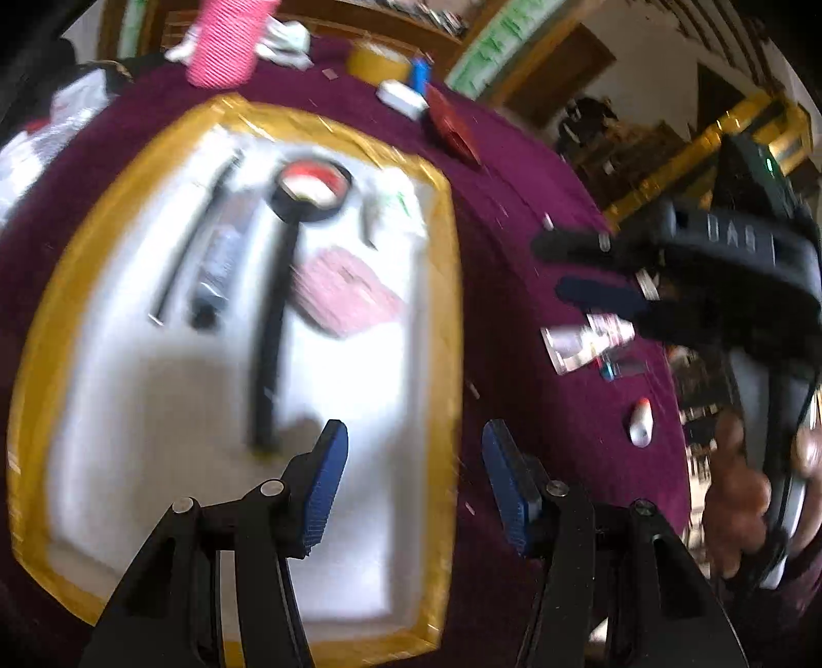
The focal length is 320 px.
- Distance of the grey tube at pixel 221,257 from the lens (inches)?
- Around 5.3 in
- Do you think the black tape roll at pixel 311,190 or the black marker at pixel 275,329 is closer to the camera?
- The black marker
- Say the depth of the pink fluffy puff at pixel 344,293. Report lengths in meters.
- Around 0.162 m
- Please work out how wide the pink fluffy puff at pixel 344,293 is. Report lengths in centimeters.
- Around 5.0 cm
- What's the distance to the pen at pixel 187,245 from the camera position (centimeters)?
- Around 13.9 cm
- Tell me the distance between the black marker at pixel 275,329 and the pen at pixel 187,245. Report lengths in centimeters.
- Around 7.8 cm
